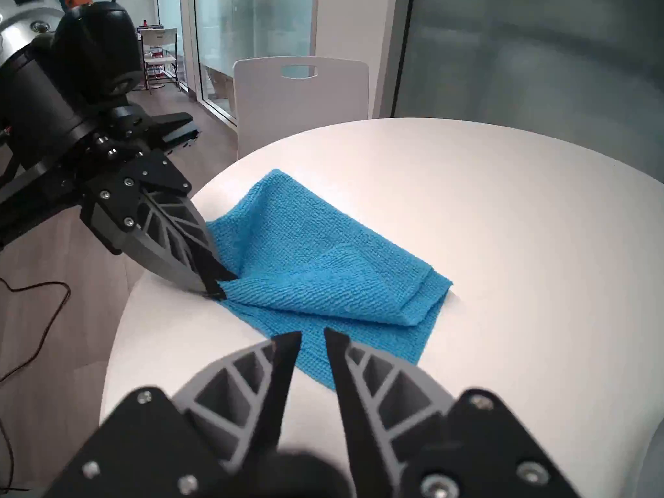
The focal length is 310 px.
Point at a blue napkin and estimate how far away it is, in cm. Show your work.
Position in the image: (312, 269)
Opposite edges: (213, 221), (421, 353)
Apparent span = √((421 - 213)² + (353 - 221)²) = 246 px
Actual span ≈ 15.4 cm
Distance from the camera = focal length × actual span / apparent span = 310 × 15.4 / 246 = 19.4 cm
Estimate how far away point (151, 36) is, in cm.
370.0
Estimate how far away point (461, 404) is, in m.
0.066
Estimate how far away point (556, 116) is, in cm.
72.4
